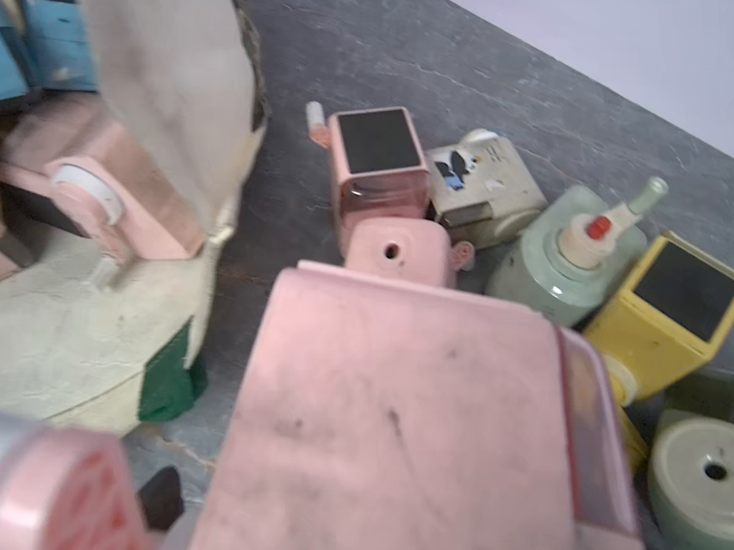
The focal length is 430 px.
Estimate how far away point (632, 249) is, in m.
0.241
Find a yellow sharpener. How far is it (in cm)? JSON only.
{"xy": [657, 333], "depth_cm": 21.2}
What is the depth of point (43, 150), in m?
0.250
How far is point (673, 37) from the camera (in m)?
0.359
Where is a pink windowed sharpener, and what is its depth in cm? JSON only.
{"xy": [378, 167], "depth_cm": 24.7}
